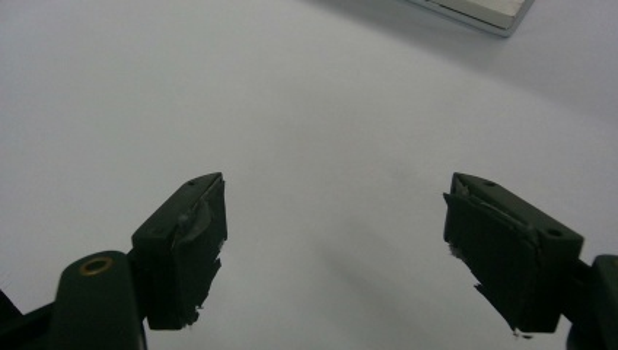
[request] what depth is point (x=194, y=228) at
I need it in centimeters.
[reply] 7.5 cm
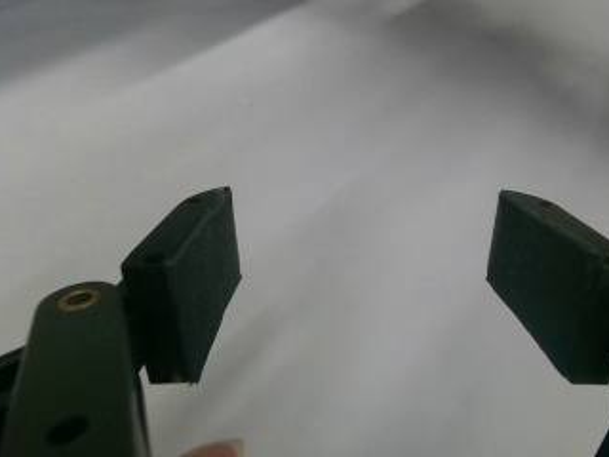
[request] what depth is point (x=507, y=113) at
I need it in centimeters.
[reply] 21.9 cm
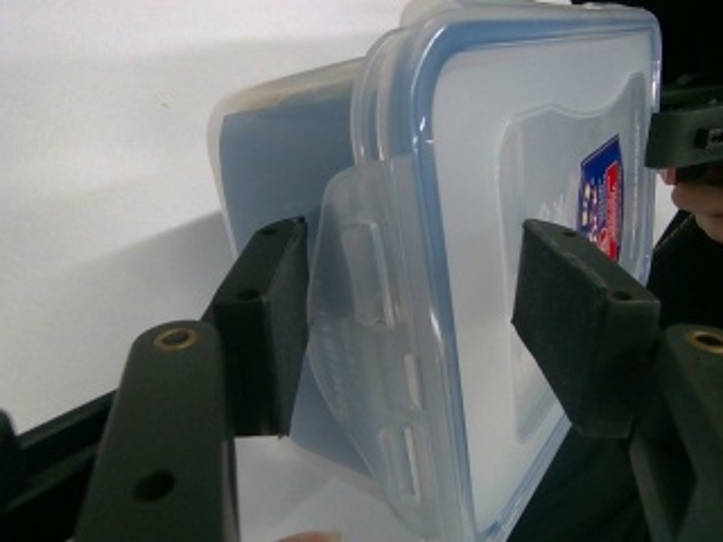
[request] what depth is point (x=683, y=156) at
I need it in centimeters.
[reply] 20.0 cm
